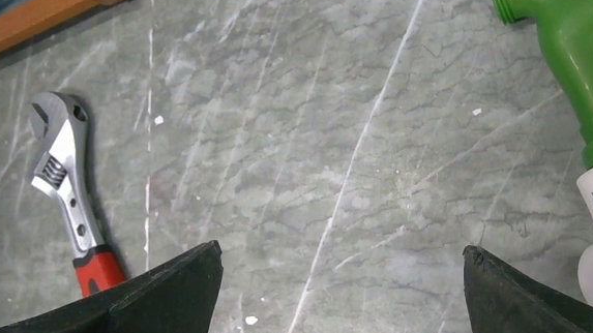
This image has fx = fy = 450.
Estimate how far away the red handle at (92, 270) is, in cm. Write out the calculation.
Real size ≈ 3.0 cm
Edges: (77, 277), (117, 261)
Size in pixels = √((117 - 77)² + (277 - 261)²) = 43 px
Depth = focal length × real size / size in pixels = 450 × 3.0 / 43 = 31.4 cm
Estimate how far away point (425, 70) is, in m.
0.224
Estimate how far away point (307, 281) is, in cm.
25.0
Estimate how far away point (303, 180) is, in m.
0.251
